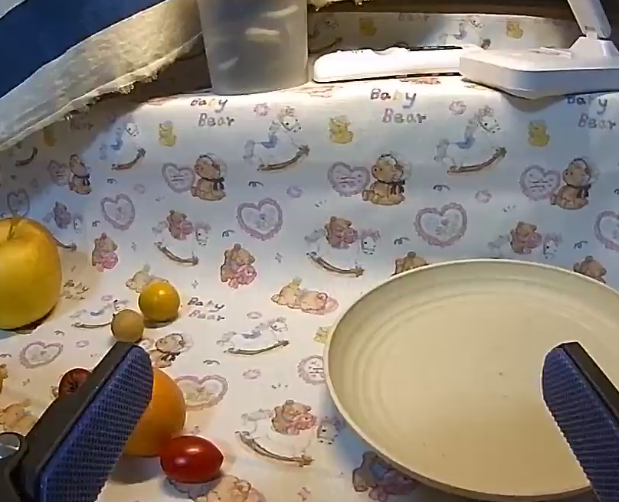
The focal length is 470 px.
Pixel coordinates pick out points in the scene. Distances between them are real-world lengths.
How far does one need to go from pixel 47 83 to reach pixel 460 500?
37.6 cm

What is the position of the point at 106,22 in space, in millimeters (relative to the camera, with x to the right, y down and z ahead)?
(-150, -159, 286)

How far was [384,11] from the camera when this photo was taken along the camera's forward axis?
0.373 meters

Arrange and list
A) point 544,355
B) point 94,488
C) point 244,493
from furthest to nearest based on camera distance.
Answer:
point 544,355 → point 244,493 → point 94,488

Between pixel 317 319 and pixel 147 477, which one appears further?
pixel 317 319

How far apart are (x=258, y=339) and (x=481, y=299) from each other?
149 mm

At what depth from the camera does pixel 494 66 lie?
26.6 centimetres

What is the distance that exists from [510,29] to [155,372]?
0.370 metres

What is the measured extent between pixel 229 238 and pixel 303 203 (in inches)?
2.70

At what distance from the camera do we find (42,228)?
327mm

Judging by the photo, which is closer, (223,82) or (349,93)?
(349,93)

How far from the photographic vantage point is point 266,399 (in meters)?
0.250

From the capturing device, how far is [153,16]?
1.001 ft

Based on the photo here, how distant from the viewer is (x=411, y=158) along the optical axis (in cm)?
29.9

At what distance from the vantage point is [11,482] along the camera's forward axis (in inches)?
2.33

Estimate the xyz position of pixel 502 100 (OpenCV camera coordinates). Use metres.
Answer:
(0.122, -0.095, 0.270)

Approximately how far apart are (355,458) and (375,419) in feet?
0.074

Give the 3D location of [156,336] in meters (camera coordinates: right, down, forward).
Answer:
(-0.105, 0.060, 0.309)

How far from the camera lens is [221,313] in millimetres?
332

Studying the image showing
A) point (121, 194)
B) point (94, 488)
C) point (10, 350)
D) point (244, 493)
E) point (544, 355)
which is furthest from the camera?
point (121, 194)

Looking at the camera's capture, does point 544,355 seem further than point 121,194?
No

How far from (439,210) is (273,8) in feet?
0.602

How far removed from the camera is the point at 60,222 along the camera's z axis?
40.0 cm
